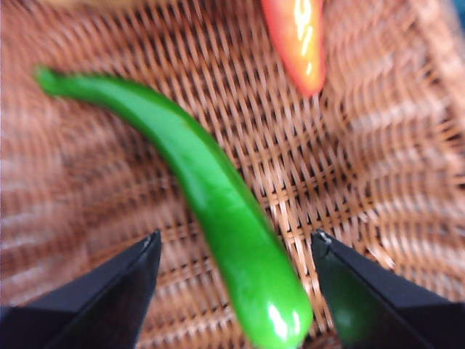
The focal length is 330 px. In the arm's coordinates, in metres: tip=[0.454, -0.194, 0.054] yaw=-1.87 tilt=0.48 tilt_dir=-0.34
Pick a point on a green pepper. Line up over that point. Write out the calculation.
Green pepper: pixel (269, 297)
Spot straight below the gripper: (237, 241)
Gap right in the picture ~ 0.012 m
Gap up in the picture ~ -0.021 m
Picture right, in the arm's axes = (cos(yaw), sin(yaw)) = (cos(-1.87), sin(-1.87)) = (-0.295, -0.956)
Picture up, in the arm's axes = (-sin(yaw), cos(yaw)) = (0.956, -0.295)
Move = gap right * picture right + gap up * picture up = 0.012 * (-0.295, -0.956) + (-0.021) * (0.956, -0.295) = (-0.024, -0.005) m
New position = tip + move = (0.454, -0.194) + (-0.024, -0.005) = (0.430, -0.199) m
Length of the move = sqrt((-0.024)**2 + (-0.005)**2) = 0.025 m
Lined up before moving (within 0.02 m)? 0.025 >= 0.02, so no
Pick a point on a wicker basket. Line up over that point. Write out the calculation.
Wicker basket: pixel (360, 161)
Spot straight below the gripper: (237, 241)
Gap right in the picture ~ 0.060 m
Gap up in the picture ~ 0.036 m
Picture right, in the arm's axes = (cos(yaw), sin(yaw)) = (cos(-1.87), sin(-1.87)) = (-0.295, -0.956)
Picture up, in the arm's axes = (-sin(yaw), cos(yaw)) = (0.956, -0.295)
Move = gap right * picture right + gap up * picture up = 0.060 * (-0.295, -0.956) + 0.036 * (0.956, -0.295) = (0.017, -0.068) m
New position = tip + move = (0.454, -0.194) + (0.017, -0.068) = (0.471, -0.262) m
Length of the move = sqrt(0.017**2 + (-0.068)**2) = 0.070 m
Lined up before moving (within 0.02 m)? 0.070 >= 0.02, so no
